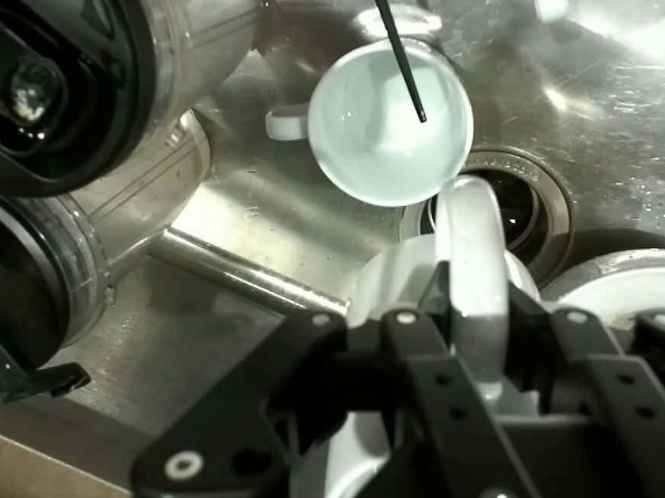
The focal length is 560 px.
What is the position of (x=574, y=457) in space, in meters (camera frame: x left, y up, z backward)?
(-0.037, -0.032, -0.085)

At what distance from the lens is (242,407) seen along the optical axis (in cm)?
9.6

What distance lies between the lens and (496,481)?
0.07 m

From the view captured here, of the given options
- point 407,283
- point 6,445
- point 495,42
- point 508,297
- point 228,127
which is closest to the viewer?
point 508,297

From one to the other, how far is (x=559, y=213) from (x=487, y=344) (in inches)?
10.34

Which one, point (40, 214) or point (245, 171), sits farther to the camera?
point (245, 171)

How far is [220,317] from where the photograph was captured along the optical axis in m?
0.41

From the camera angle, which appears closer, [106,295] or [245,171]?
[106,295]

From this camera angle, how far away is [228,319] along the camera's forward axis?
410 millimetres

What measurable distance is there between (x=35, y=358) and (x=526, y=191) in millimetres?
296

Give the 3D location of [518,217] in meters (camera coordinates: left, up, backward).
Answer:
(-0.130, 0.022, -0.384)

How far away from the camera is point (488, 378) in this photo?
142mm

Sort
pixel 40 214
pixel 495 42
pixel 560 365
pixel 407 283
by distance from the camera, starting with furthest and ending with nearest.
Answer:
1. pixel 495 42
2. pixel 40 214
3. pixel 407 283
4. pixel 560 365

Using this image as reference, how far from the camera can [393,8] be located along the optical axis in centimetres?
33.2

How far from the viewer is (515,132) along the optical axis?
1.151 ft

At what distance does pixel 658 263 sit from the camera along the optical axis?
316mm

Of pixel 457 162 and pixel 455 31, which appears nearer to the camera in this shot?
pixel 457 162

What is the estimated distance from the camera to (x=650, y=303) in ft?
1.12

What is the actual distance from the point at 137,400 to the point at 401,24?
0.27 meters

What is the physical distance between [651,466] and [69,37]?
17.5 cm

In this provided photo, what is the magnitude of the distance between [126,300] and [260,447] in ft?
1.08

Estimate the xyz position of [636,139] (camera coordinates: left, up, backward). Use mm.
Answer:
(-186, 67, -335)

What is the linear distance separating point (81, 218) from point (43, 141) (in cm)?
6.6
